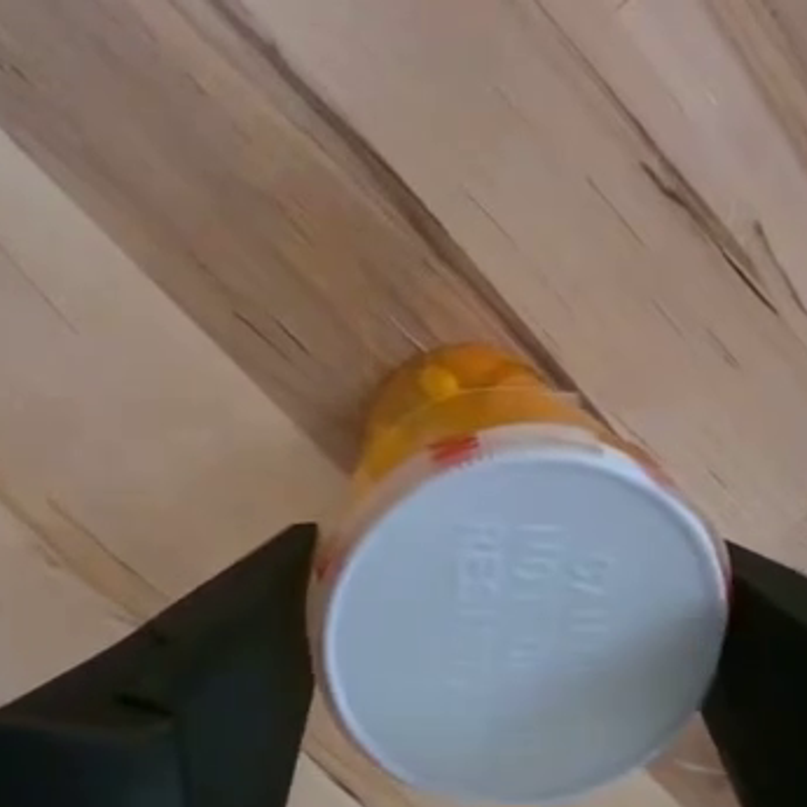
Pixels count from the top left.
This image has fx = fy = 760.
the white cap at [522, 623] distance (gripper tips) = 27 mm
